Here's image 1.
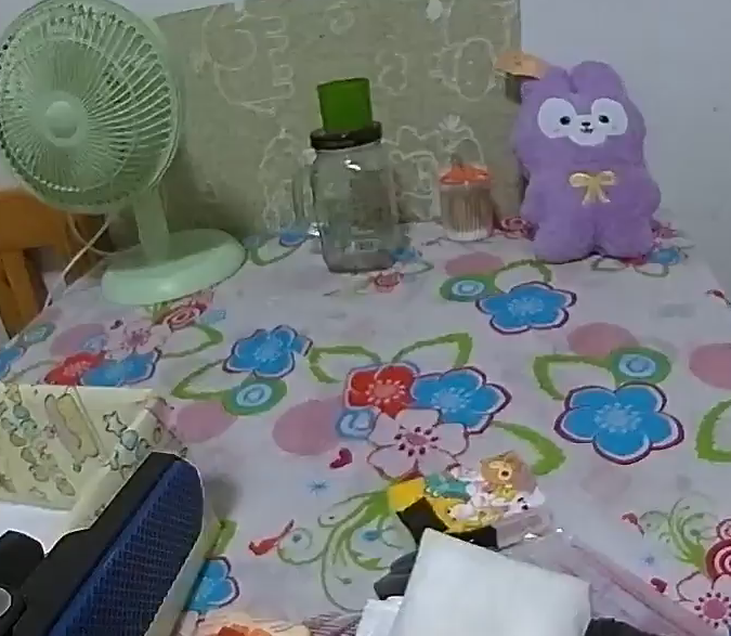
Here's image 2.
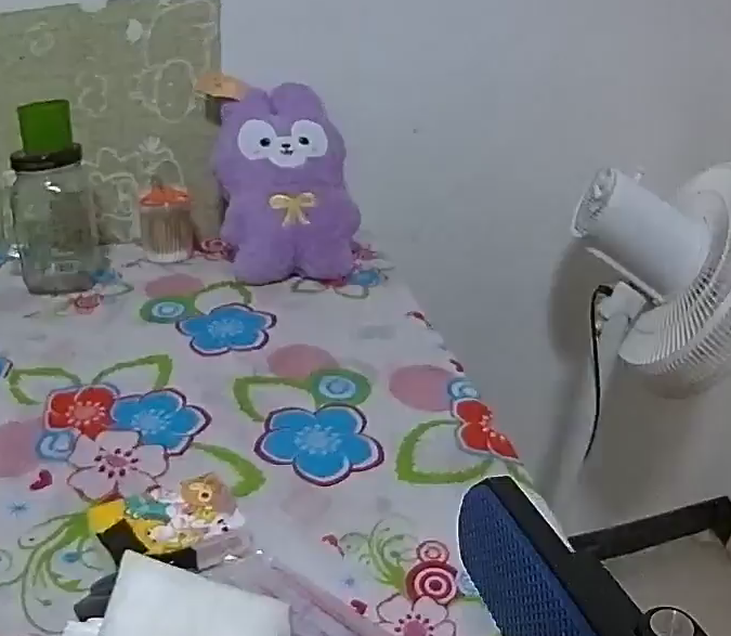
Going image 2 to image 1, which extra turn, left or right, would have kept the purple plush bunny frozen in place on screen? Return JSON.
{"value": "right"}
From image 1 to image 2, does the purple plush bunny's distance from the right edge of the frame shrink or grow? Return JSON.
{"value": "grow"}
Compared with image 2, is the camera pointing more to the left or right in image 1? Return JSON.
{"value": "left"}
